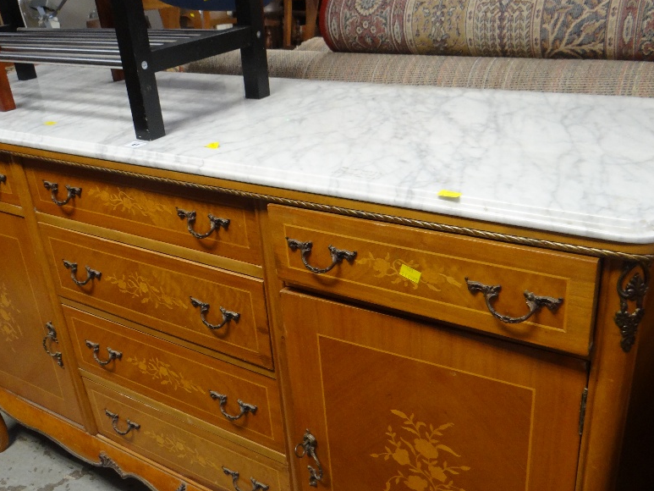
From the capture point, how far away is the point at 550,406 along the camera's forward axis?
0.79 metres

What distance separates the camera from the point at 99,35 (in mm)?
1470

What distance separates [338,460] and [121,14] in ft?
2.55

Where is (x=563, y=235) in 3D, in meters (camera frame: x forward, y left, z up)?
(0.69, -0.25, 0.01)

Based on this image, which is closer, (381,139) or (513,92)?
(381,139)

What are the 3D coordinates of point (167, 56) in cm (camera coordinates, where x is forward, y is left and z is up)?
(109, 27, 32)

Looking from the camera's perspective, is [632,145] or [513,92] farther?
[513,92]

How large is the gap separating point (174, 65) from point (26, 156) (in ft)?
1.13

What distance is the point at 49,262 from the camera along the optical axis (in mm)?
1319

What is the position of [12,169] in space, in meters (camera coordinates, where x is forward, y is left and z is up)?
(1.26, 0.61, 0.15)

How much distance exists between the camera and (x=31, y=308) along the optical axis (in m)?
1.42

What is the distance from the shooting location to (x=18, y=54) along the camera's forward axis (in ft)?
4.07

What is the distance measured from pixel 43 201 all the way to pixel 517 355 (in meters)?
0.93

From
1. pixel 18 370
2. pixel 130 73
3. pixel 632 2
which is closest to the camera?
pixel 130 73

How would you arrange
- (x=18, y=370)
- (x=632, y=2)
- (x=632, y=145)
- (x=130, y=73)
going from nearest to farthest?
1. (x=632, y=145)
2. (x=130, y=73)
3. (x=632, y=2)
4. (x=18, y=370)

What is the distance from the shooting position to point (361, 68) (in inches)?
59.6

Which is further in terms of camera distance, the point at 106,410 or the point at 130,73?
the point at 106,410

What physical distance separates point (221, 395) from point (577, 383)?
25.1 inches

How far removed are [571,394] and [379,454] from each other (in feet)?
1.05

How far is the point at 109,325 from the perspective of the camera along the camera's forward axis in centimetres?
129

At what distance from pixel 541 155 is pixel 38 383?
4.14 ft

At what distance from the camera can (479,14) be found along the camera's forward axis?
1411 mm

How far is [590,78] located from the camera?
4.13 feet
